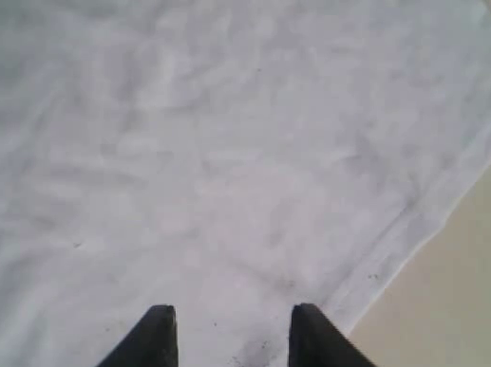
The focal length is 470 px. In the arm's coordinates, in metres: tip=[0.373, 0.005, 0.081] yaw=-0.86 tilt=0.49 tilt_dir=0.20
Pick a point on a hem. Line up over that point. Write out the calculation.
Hem: pixel (405, 229)
Spot straight below the gripper: (174, 294)
Gap right in the image ~ 0.127 m
Gap up in the image ~ 0.034 m
Image right, in the arm's axes = (cos(yaw), sin(yaw)) = (cos(-0.86), sin(-0.86)) = (0.652, -0.758)
Image up, in the arm's axes = (-sin(yaw), cos(yaw)) = (0.758, 0.652)
Move = gap right * image right + gap up * image up = 0.127 * (0.652, -0.758) + 0.034 * (0.758, 0.652) = (0.109, -0.074) m
New position = tip + move = (0.373, 0.005) + (0.109, -0.074) = (0.482, -0.069) m
Distance to move = sqrt(0.109**2 + (-0.074)**2) = 0.132 m
Lined up before moving (within 0.02 m)? 0.132 >= 0.02, so no
